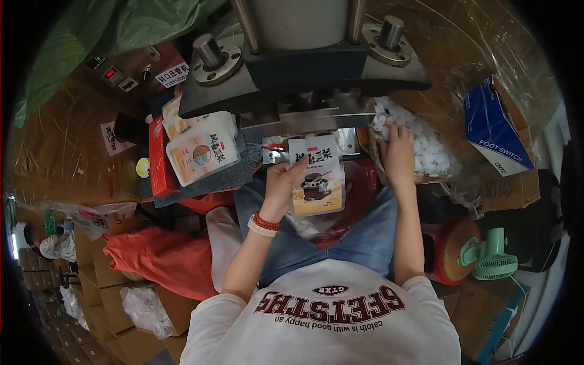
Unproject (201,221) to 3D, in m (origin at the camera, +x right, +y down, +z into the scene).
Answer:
(-0.597, 0.220, 1.148)

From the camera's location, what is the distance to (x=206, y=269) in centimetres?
79.5

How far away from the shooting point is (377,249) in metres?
0.475

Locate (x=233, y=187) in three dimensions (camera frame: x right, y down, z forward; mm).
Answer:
(-132, -3, 425)

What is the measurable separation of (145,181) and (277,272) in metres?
0.495

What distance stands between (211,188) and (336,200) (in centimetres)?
28.7

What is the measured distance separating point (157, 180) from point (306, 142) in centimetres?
38.3

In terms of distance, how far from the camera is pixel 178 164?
1.384 feet

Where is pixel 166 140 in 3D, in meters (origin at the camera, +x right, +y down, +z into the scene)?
(-0.334, -0.129, 0.414)

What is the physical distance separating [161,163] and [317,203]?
0.403m

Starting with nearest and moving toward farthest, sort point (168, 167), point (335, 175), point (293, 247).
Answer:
point (335, 175) < point (168, 167) < point (293, 247)

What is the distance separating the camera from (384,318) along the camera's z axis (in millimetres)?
193

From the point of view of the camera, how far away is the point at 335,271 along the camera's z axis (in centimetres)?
34.8

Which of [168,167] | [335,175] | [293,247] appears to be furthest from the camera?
[293,247]

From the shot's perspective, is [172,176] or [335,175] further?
[172,176]

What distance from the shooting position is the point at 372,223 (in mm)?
536

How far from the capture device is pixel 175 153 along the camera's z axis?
0.419m

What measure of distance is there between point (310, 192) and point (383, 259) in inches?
13.14

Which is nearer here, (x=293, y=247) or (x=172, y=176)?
(x=172, y=176)

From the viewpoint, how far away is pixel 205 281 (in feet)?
2.481

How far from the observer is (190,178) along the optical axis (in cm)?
43.2

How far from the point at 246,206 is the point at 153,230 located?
0.343m
